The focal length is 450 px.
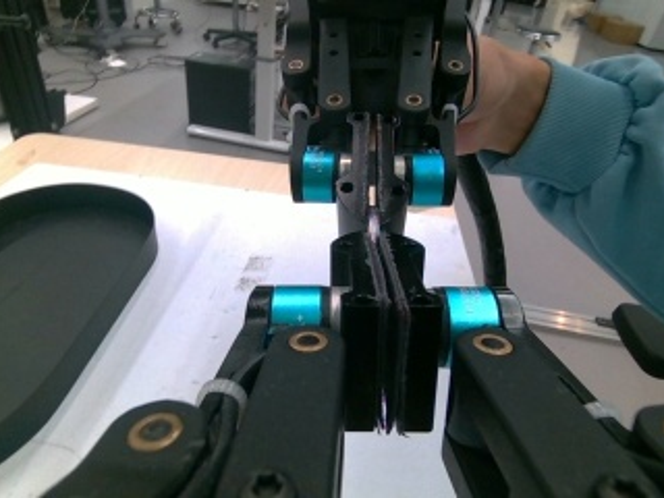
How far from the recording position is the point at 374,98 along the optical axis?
0.17 metres

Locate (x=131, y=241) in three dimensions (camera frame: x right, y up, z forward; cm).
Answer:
(-19.0, 0.7, 42.6)

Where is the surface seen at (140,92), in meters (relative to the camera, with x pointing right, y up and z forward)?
(-1.050, 0.857, 2.448)

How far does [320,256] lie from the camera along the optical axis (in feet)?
1.46

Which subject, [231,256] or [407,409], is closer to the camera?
[407,409]

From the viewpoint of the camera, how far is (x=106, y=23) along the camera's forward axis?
120.57 inches

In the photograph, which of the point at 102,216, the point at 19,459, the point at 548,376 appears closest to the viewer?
the point at 548,376

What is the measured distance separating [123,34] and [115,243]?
10.889 feet

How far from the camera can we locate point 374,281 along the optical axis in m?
0.09

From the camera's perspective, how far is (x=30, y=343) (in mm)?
323

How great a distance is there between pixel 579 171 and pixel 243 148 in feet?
6.31

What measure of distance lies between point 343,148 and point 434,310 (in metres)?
0.10

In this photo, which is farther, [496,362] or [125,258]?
[125,258]

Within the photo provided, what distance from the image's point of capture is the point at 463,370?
6.9cm

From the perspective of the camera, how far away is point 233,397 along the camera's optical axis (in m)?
0.07

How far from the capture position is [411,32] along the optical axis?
172 millimetres

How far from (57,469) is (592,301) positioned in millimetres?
1520

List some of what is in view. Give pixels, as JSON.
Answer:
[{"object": "thin pale strip", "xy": [372, 220]}]
